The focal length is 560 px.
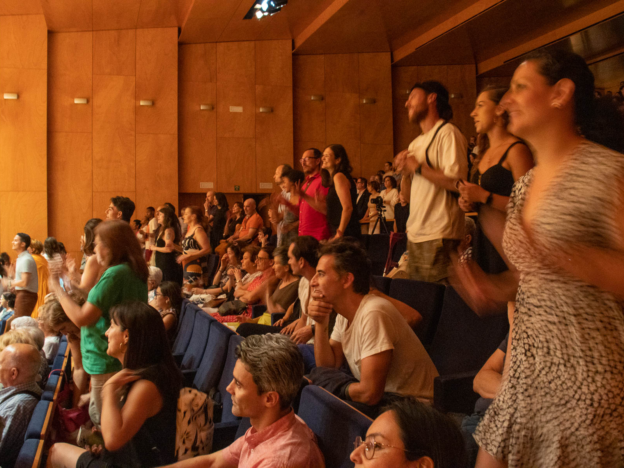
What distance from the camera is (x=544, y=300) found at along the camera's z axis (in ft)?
3.41

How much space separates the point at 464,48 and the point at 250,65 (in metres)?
3.98

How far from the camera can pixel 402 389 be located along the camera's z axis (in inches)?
79.6

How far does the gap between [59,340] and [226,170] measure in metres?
6.79

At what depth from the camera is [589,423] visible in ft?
3.19

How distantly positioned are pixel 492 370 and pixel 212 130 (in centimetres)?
912

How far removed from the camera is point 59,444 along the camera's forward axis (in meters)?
2.38

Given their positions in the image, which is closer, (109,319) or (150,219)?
(109,319)

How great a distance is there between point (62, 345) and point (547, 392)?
376cm

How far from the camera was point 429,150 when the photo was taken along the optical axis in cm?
261

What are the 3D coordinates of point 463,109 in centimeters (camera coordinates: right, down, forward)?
(308, -254, 1146)

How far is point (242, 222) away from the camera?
7248 mm

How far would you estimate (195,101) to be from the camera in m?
10.3

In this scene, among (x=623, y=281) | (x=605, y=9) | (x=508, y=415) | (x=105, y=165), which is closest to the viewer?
(x=623, y=281)

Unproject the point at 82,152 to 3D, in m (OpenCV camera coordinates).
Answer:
(-3.97, -1.41, 9.77)

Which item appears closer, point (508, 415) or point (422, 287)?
point (508, 415)

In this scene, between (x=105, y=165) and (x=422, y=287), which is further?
(x=105, y=165)

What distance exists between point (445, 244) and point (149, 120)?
849cm

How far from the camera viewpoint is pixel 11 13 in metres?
9.41

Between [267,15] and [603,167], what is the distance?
832 cm

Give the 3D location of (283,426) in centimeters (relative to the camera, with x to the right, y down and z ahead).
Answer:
(-8, 55, 162)

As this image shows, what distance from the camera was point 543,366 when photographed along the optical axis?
1.04 meters

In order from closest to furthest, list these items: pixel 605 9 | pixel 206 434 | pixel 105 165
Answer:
1. pixel 206 434
2. pixel 605 9
3. pixel 105 165
